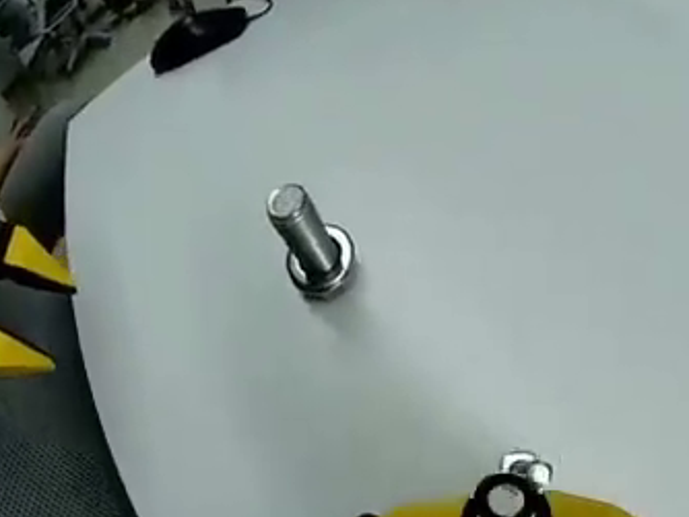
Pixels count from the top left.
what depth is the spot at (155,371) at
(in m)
approximately 0.246 m

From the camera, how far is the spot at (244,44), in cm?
approximately 40.0 cm

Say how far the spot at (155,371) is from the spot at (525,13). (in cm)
approximately 40.3 cm

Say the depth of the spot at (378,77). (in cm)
approximately 31.6 cm

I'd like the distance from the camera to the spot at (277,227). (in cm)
approximately 18.7 cm

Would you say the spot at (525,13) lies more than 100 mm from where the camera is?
yes

